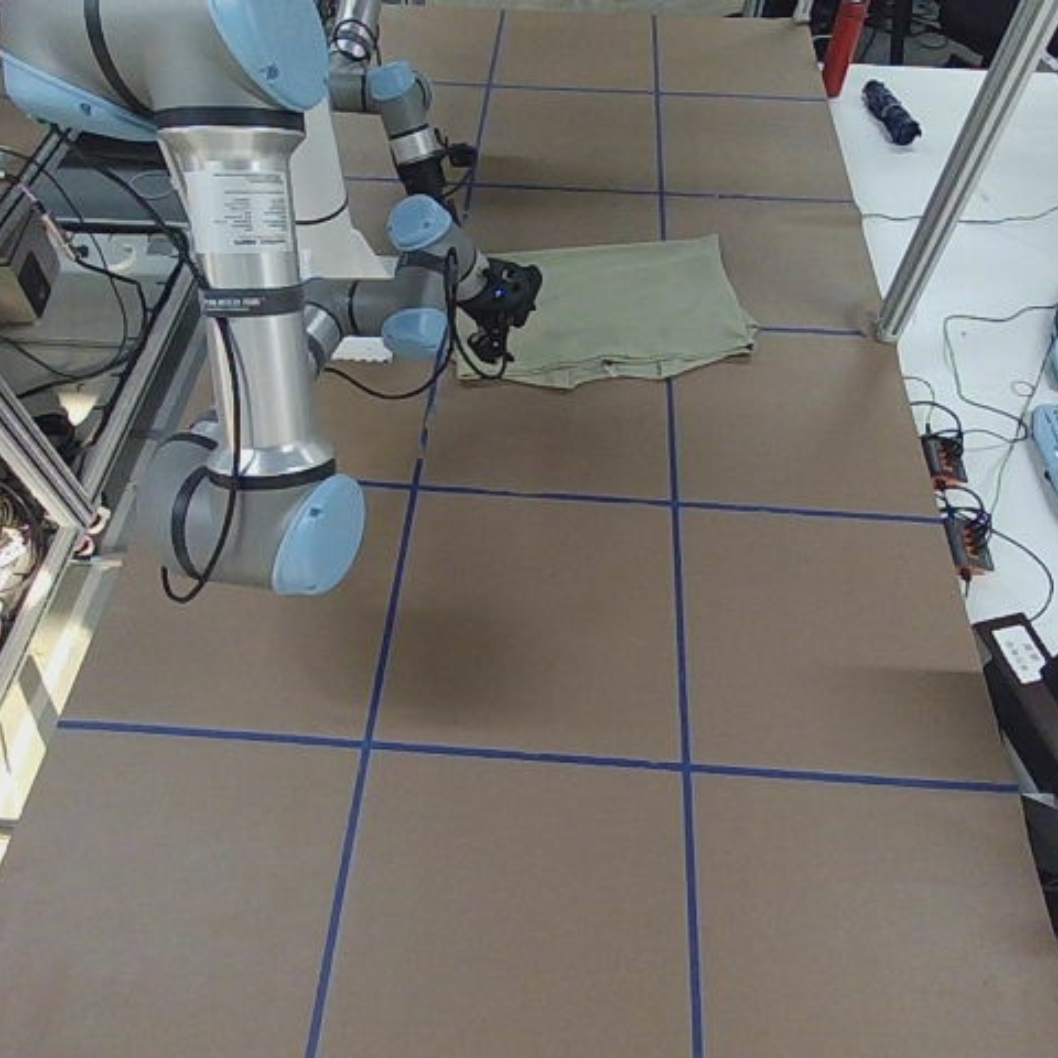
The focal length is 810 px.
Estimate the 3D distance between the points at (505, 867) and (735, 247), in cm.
121.1
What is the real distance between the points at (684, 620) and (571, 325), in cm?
59.9
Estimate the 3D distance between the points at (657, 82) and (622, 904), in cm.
183.7
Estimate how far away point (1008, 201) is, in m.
1.861
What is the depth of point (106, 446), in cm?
222.9
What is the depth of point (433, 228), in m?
1.011
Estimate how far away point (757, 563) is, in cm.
118.1
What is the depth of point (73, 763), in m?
1.005
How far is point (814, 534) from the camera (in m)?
1.208
